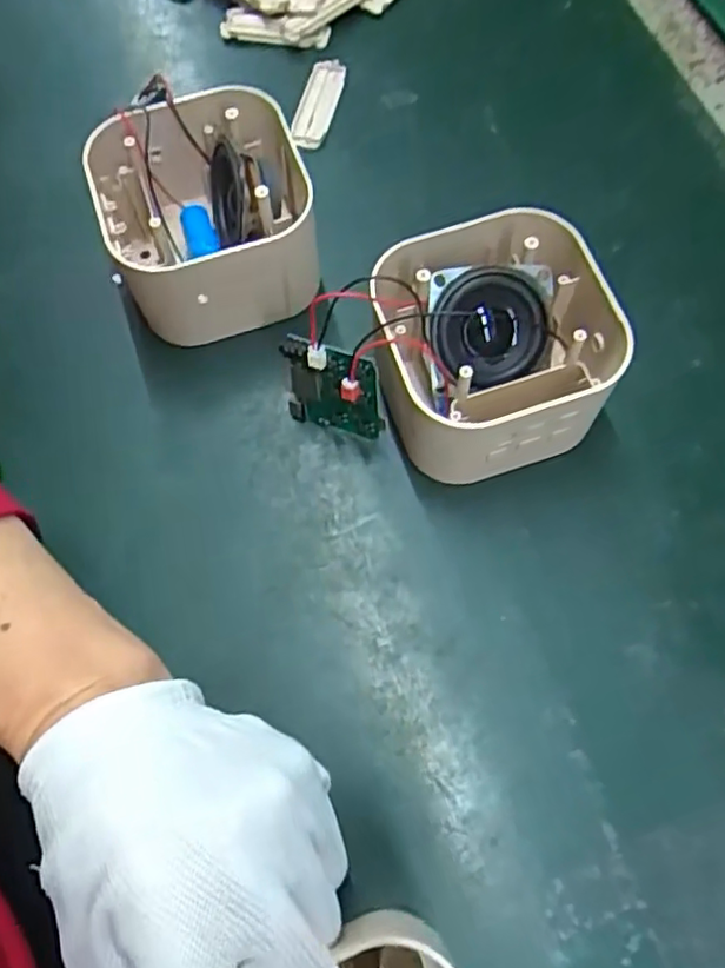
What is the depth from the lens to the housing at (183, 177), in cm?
34.1
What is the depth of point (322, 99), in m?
0.396
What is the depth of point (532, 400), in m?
0.279
